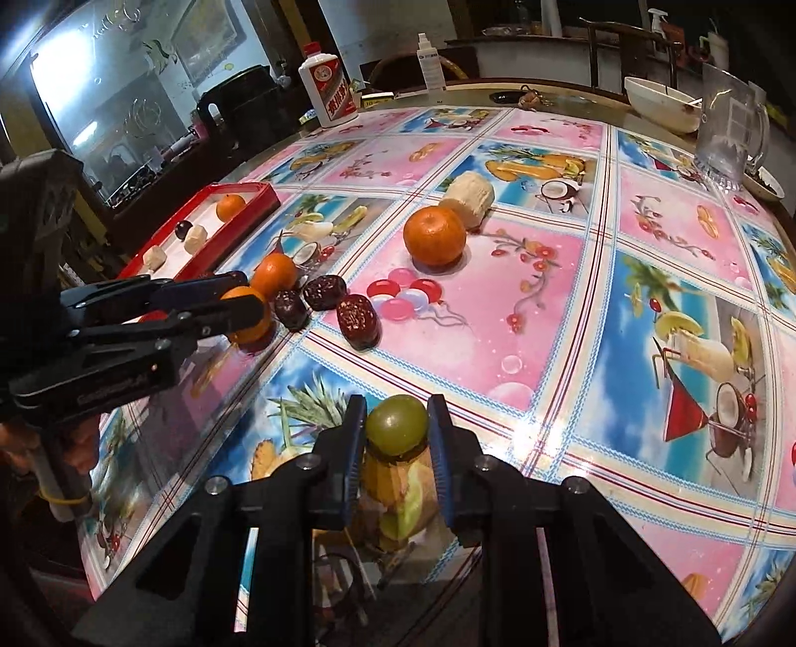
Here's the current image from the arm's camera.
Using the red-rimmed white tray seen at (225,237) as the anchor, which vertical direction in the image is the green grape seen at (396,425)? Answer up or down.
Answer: Down
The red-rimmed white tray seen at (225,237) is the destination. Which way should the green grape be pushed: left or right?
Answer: Left
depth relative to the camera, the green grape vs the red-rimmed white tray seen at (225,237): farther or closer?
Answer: Closer
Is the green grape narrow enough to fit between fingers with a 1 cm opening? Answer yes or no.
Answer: No
